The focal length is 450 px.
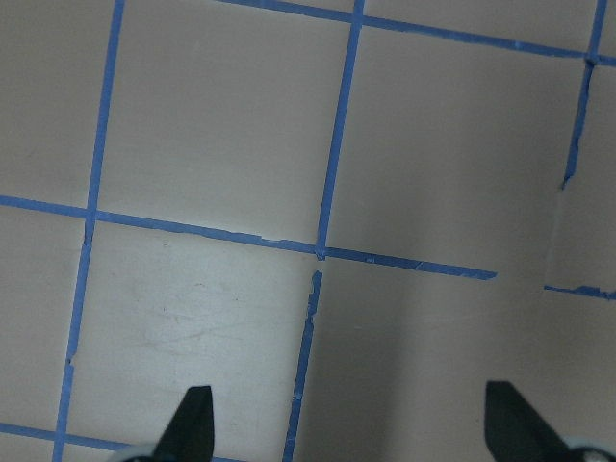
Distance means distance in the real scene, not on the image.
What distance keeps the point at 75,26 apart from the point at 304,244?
322 mm

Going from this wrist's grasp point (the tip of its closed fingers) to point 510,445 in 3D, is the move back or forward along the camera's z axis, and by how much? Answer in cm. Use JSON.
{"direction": "back", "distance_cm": 3.5}

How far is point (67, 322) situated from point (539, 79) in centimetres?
55.1

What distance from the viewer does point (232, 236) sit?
46.4 cm

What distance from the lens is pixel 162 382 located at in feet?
1.542

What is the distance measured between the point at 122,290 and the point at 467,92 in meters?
0.411

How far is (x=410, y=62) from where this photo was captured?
457 millimetres

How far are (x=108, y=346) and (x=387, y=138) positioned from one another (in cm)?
36.4

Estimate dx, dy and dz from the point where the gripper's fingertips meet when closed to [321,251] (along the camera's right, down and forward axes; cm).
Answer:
(-0.1, -3.8, 30.5)

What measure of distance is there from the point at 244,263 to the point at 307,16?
260mm

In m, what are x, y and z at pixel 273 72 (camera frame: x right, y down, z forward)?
(-0.038, -0.164, 0.456)

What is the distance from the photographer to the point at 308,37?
45.5 cm

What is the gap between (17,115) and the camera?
45.5cm

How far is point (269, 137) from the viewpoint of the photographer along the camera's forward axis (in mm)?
460

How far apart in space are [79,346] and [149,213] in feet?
0.523

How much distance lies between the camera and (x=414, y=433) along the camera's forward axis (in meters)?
0.475

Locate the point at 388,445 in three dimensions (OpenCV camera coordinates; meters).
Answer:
(0.083, 0.226, 0.475)

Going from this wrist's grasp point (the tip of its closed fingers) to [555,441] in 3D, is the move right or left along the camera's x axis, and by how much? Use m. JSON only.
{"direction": "right", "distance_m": 0.048}

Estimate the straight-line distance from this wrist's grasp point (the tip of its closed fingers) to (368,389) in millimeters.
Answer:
334

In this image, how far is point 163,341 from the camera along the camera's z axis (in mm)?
468

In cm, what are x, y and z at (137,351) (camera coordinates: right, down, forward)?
(-18.2, 12.5, 46.8)

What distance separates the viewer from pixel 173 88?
0.456m
